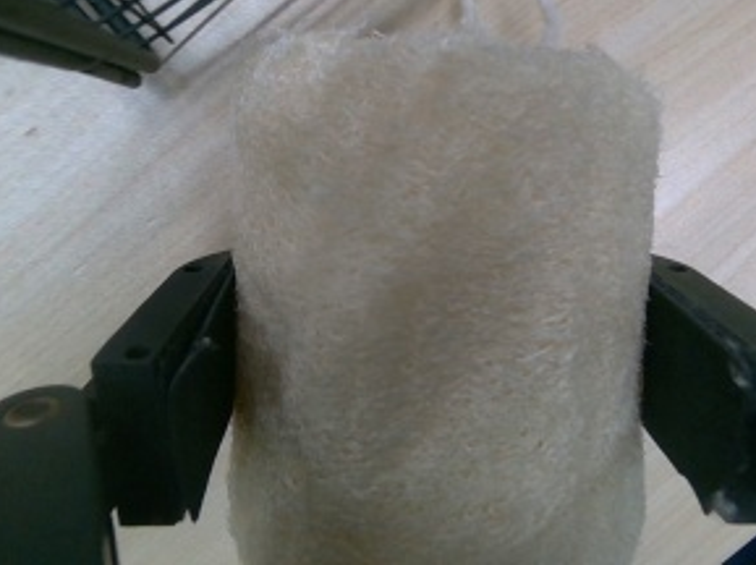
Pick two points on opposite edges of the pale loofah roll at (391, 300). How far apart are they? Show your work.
True size: about 5.7 cm
Opposite edges: (238, 299), (641, 304)
Size in the image = sqrt((641 - 238)^2 + (304 - 299)^2) = 403 px
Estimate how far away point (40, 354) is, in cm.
11.9
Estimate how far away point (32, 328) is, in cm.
11.8
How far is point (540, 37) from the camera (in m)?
0.12
